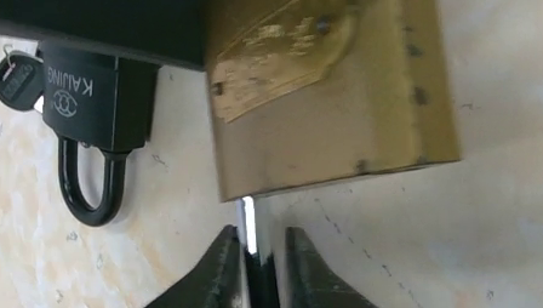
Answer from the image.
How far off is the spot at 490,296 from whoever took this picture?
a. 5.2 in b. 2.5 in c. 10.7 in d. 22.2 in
a
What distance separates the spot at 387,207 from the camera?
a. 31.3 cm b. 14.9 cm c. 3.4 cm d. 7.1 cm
b
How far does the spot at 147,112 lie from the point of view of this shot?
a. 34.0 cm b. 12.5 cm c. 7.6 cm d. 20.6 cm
d
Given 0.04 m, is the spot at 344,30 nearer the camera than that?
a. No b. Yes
a
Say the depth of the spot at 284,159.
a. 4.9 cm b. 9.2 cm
b
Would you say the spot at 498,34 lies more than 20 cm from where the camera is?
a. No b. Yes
a
